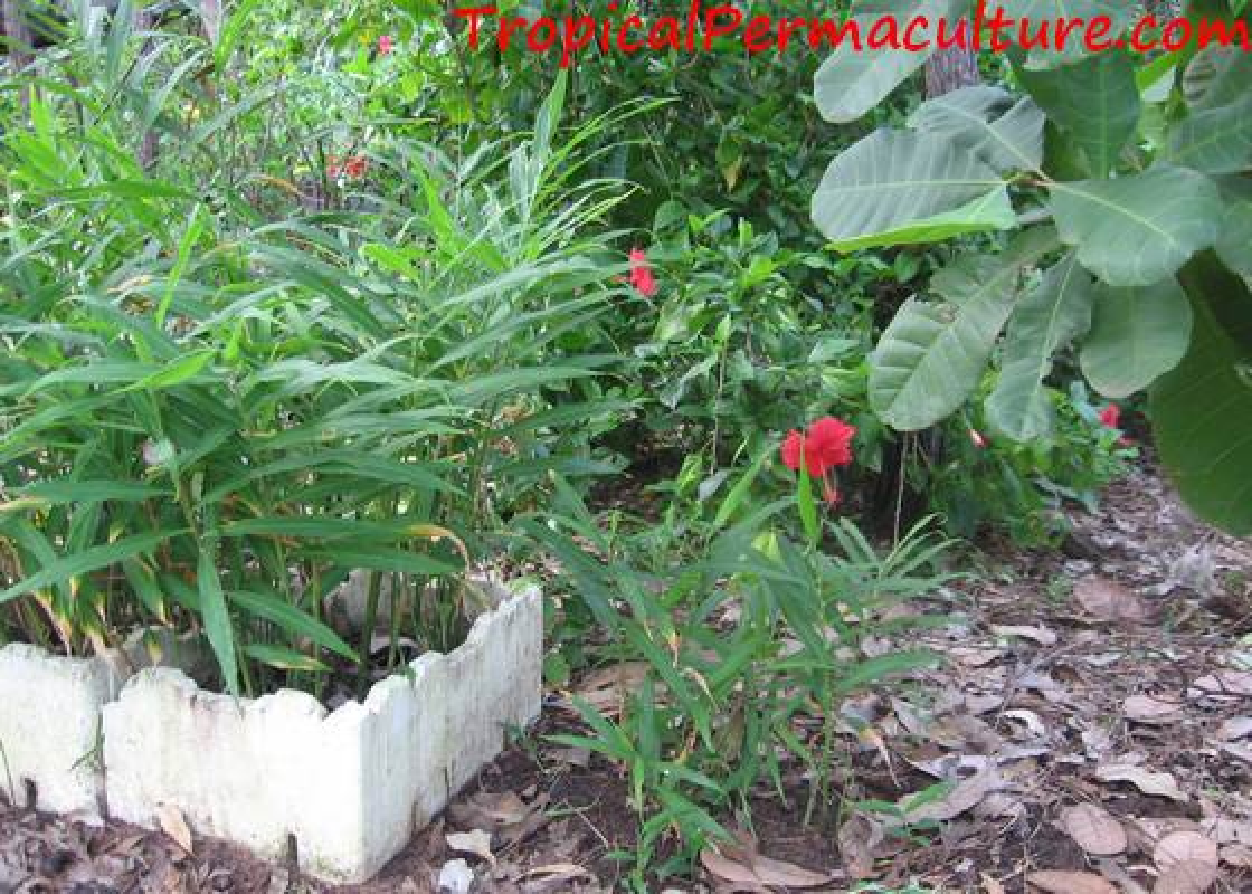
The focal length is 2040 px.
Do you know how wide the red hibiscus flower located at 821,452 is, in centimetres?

9.1 centimetres

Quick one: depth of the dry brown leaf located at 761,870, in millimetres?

1956 millimetres

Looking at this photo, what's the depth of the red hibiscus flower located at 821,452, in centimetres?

224.5 centimetres

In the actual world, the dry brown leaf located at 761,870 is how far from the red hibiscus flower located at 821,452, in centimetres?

50.1 centimetres

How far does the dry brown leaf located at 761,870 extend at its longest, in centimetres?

12.6 centimetres

